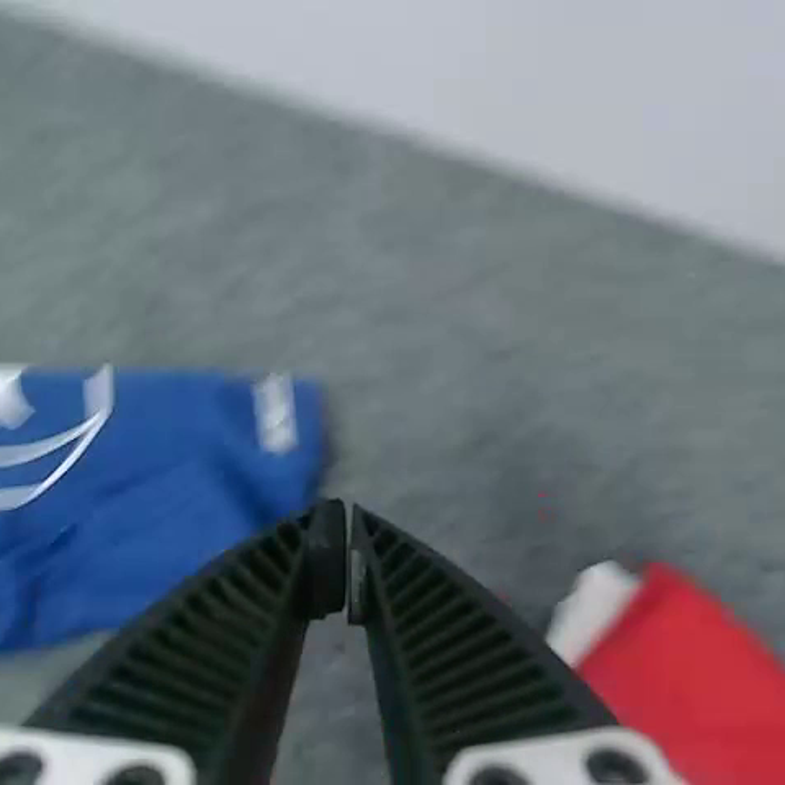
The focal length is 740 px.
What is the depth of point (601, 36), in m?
0.413
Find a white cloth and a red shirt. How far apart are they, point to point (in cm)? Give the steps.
White cloth: pixel (594, 605), depth ≈ 34.5 cm
Red shirt: pixel (708, 686), depth ≈ 31.8 cm
Difference in the image plane ≈ 4.9 cm
Depth difference = 34.5 − 31.8 = 2.7 cm
Total distance = √(difference in the image plane² + depth difference²) = √(4.9² + 2.7²) = 5.6 cm
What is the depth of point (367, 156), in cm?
47.7
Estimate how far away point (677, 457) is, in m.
0.448
